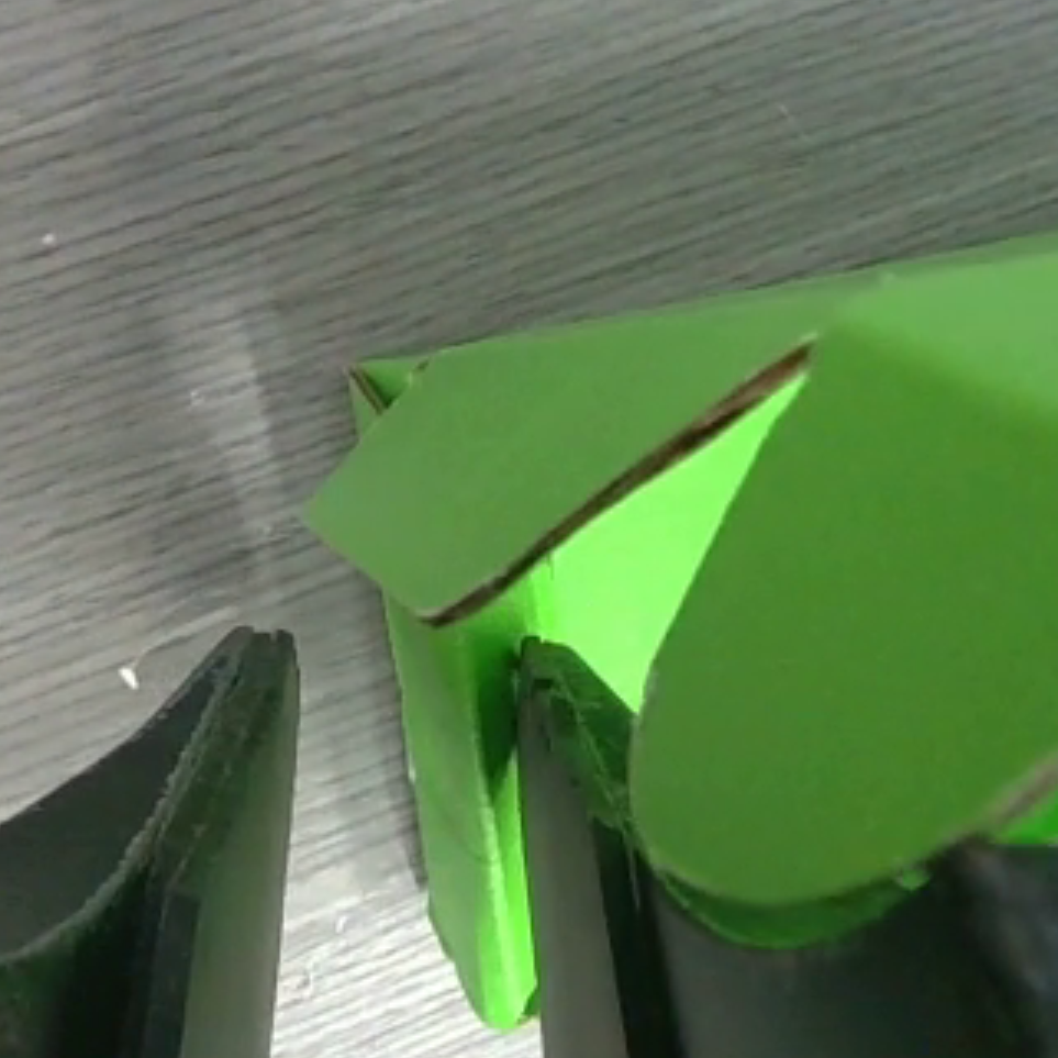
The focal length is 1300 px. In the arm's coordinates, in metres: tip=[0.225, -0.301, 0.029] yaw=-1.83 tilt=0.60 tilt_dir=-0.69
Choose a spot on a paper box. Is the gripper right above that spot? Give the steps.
Paper box: pixel (937, 548)
Going straight down, the gripper lands at: (399, 661)
Gap right in the image ≈ 0.007 m
Gap up in the image ≈ 0.042 m
Image right, in the arm's axes = (cos(yaw), sin(yaw)) = (cos(-1.83), sin(-1.83)) = (-0.256, -0.967)
Image up, in the arm's axes = (-sin(yaw), cos(yaw)) = (0.967, -0.256)
Move = gap right × image right + gap up × image up = 0.007 × (-0.256, -0.967) + 0.042 × (0.967, -0.256) = (0.039, -0.018) m
New position = tip + move = (0.225, -0.301) + (0.039, -0.018) = (0.264, -0.319) m
Distance to move = √(0.039² + (-0.018)²) = 0.043 m
Lined up (within 0.02 m)? 0.043 ≥ 0.02, so no
